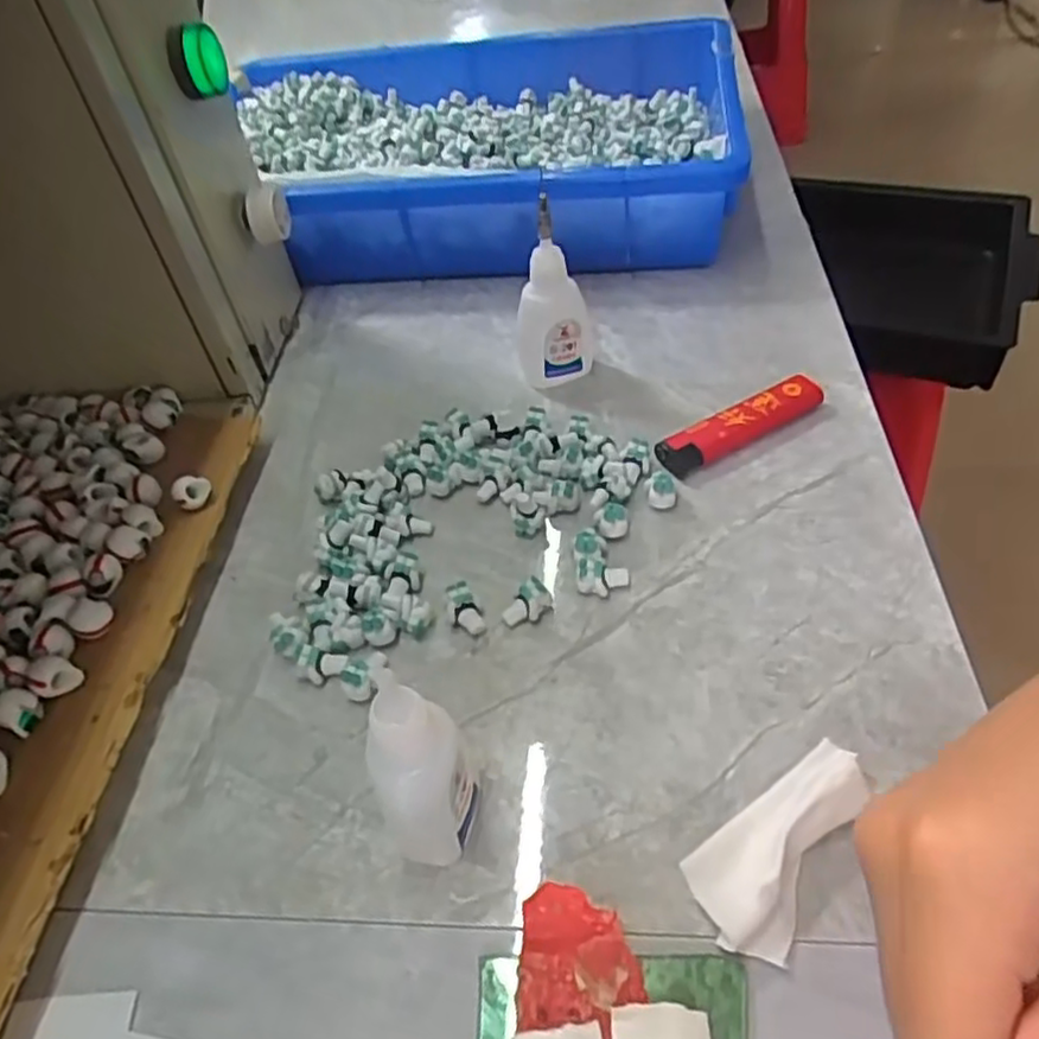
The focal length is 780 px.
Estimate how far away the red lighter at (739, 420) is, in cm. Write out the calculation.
Edge pixels: (661, 465), (818, 385)
True size ≈ 7.6 cm
Size in pixels = sqrt((818 - 661)^2 + (465 - 385)^2) = 176 px
Distance = focal length * true size / size in pixels = 780 * 7.6 / 176 = 33.7 cm
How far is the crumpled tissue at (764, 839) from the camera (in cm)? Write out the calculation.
Edge pixels: (826, 738), (722, 948)
True size ≈ 6.4 cm
Size in pixels = sqrt((826 - 722)^2 + (948 - 738)^2) = 234 px
Distance = focal length * true size / size in pixels = 780 * 6.4 / 234 = 21.3 cm
